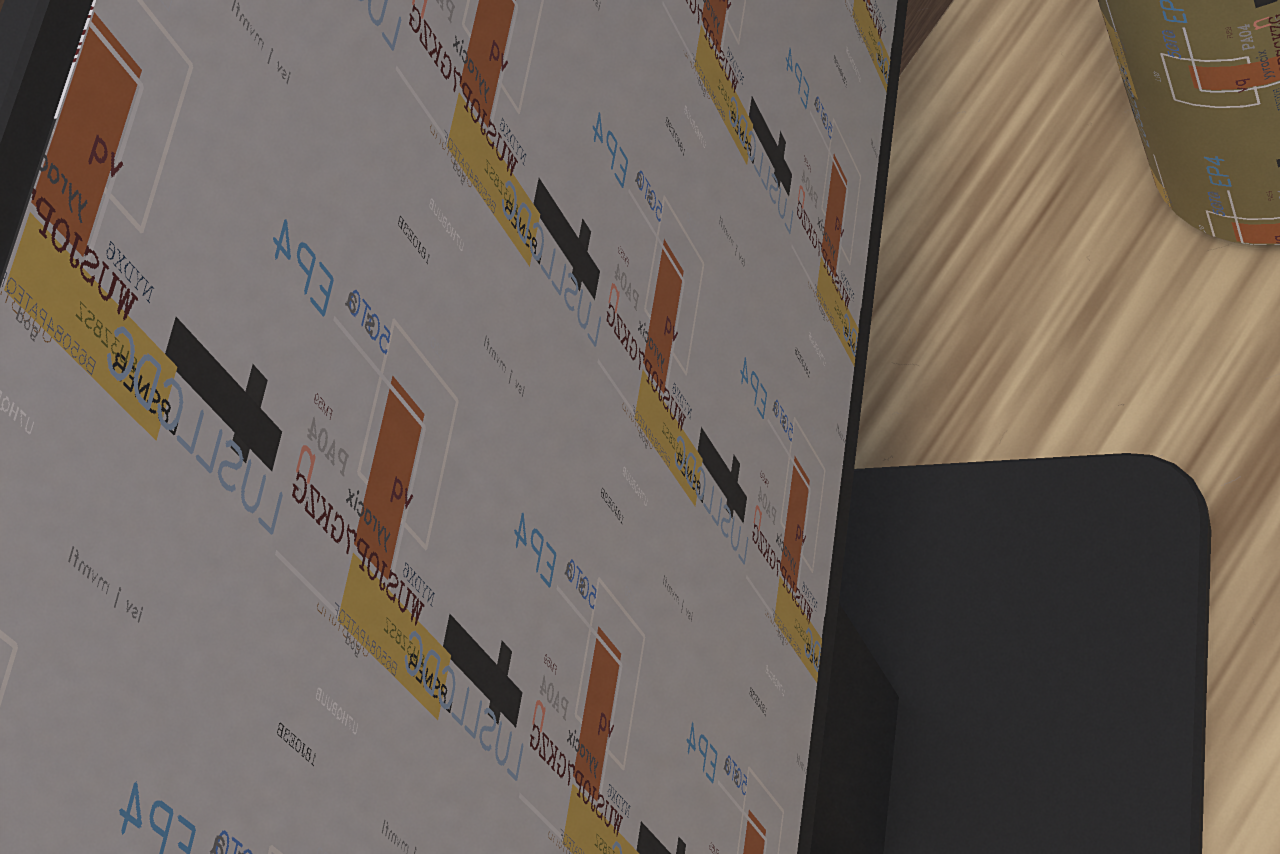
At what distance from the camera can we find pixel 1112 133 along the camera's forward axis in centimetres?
81.9

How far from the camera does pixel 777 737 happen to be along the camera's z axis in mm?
589

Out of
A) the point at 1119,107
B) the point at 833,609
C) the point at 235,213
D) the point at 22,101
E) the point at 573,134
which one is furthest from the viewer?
the point at 1119,107

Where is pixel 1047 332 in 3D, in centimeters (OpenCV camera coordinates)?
(13.4, -3.1, 78.6)

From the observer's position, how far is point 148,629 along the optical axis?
34.2 cm

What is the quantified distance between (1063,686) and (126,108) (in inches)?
16.96

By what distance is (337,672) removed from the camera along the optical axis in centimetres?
39.1

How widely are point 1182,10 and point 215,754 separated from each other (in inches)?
16.66

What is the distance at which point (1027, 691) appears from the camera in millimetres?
710

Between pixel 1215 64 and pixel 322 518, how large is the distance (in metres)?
0.39

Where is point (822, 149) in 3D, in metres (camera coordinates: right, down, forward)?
(0.050, -0.076, 0.654)

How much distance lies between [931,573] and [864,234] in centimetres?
11.8

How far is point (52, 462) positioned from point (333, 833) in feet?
0.30

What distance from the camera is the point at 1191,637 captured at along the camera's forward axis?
700 mm

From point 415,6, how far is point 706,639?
0.588ft

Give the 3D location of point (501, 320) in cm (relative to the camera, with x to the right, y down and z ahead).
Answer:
(-2.6, -2.0, 45.7)

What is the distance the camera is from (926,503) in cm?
75.6

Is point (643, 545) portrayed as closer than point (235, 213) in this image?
No

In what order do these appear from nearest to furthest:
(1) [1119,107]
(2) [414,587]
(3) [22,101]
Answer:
(3) [22,101] → (2) [414,587] → (1) [1119,107]

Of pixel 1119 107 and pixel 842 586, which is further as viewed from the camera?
pixel 1119 107

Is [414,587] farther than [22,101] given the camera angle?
Yes

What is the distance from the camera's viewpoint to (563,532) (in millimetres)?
478

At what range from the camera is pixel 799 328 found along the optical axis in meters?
0.62
